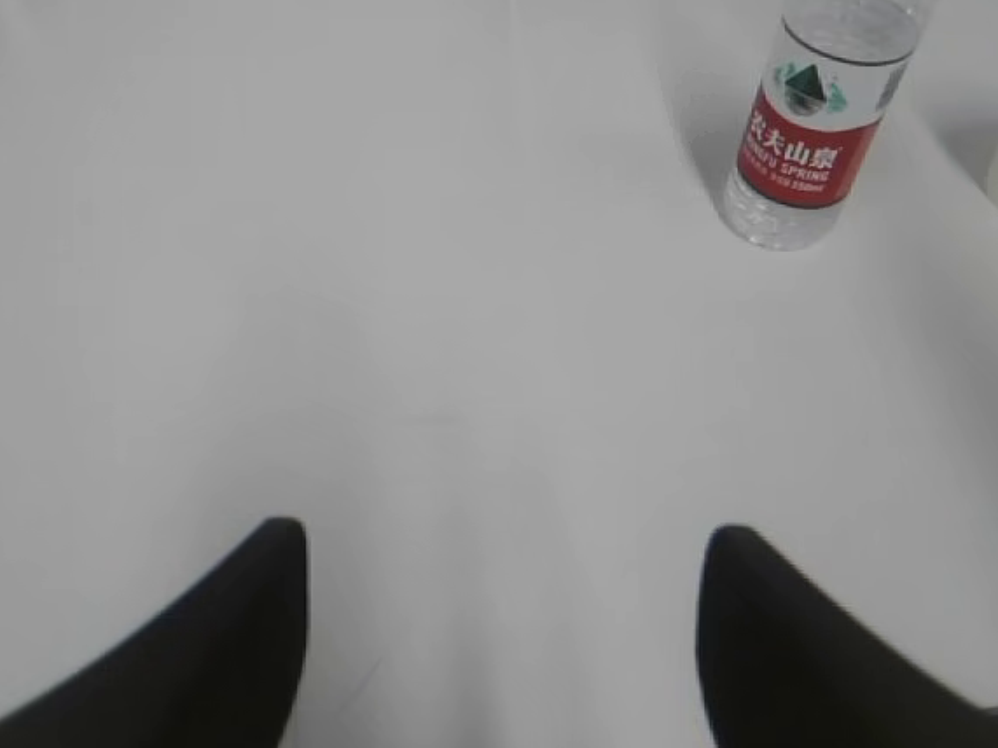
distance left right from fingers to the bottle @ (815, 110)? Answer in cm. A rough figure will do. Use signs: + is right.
14
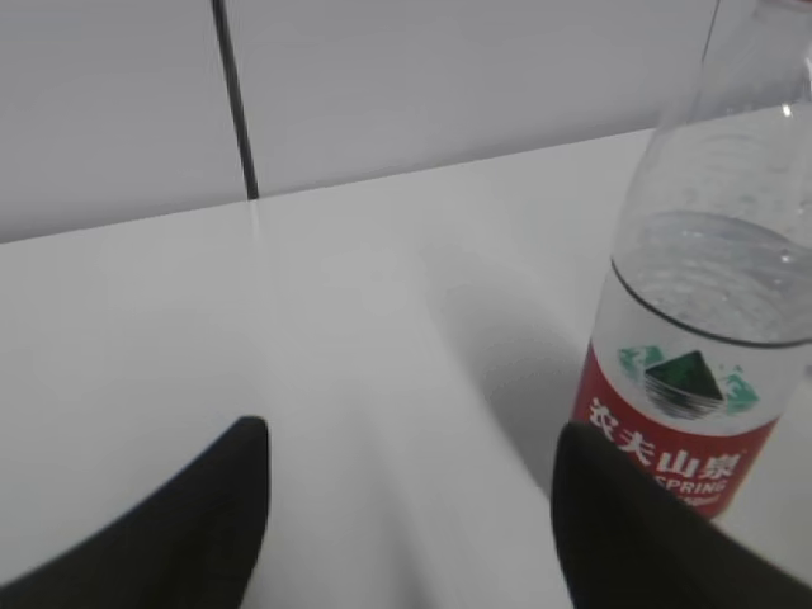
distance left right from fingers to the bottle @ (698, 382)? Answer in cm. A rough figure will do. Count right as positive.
8
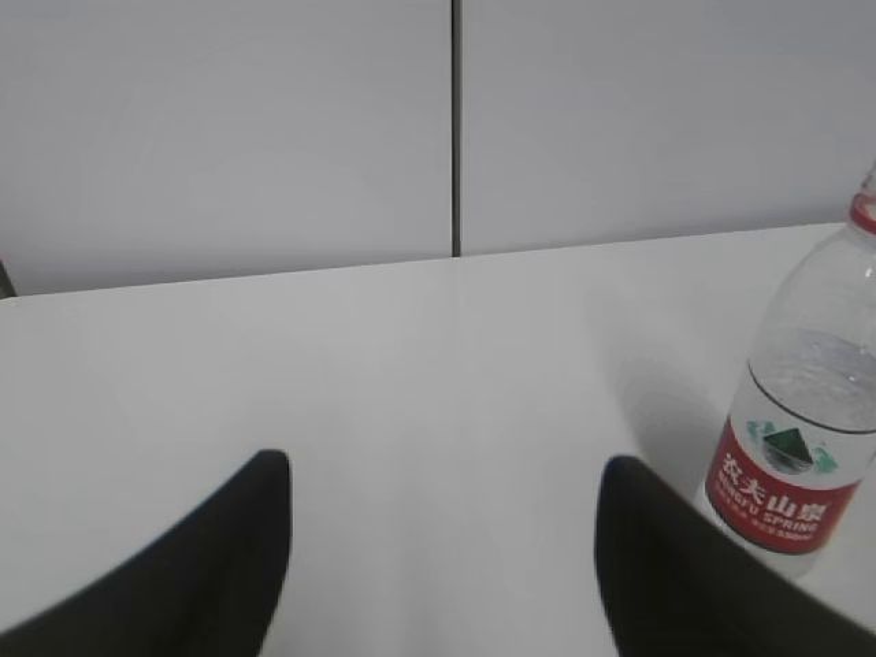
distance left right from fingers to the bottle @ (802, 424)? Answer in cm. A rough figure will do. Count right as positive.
15
